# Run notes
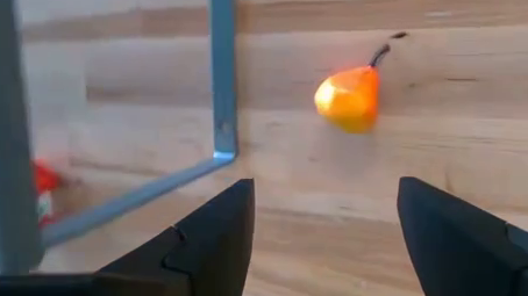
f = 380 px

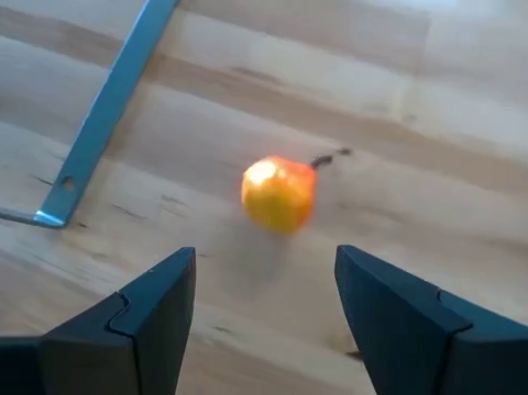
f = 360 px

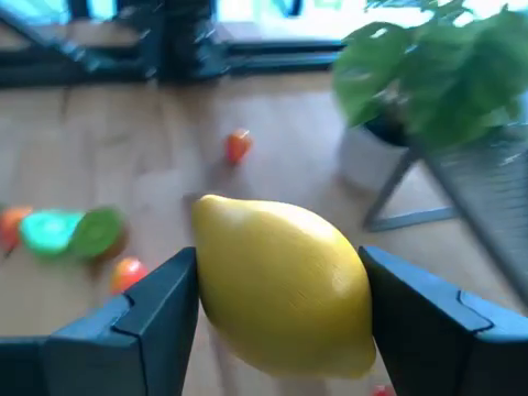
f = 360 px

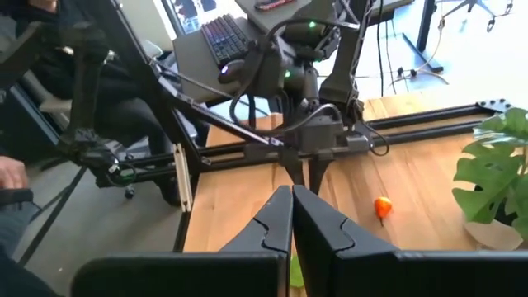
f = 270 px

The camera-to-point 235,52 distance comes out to 90.0 cm.
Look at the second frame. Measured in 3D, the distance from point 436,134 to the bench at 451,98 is 2.0 cm.
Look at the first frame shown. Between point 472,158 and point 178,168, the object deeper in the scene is point 178,168.
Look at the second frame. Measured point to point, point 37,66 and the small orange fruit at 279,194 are 13.9 cm apart.
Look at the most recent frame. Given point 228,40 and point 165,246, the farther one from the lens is point 165,246.
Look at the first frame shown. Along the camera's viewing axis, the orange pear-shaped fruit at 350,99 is 16.8 cm out.
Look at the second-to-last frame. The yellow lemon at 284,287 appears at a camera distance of 8.3 cm.
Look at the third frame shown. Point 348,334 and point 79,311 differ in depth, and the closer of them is point 348,334.
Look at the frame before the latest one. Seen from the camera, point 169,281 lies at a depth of 7.7 cm.
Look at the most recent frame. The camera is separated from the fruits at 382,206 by 48.2 cm.
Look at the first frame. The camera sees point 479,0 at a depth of 15.8 cm.
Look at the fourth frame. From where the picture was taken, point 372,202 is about 51.7 cm away.
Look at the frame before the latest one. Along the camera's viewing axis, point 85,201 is 37.2 cm out.
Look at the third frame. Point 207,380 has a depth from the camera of 28.4 cm.
